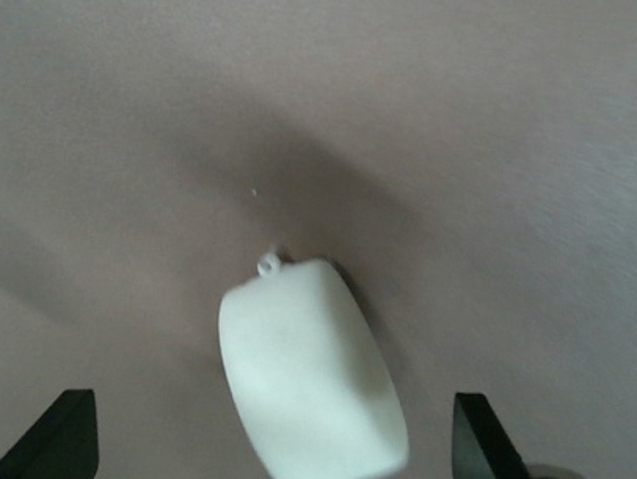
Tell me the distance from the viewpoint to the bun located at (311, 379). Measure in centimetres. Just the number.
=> 16.0
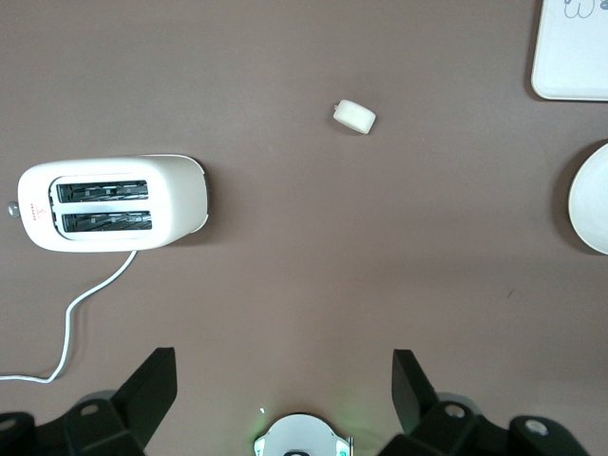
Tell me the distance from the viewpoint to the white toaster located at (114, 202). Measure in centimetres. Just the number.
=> 50.9
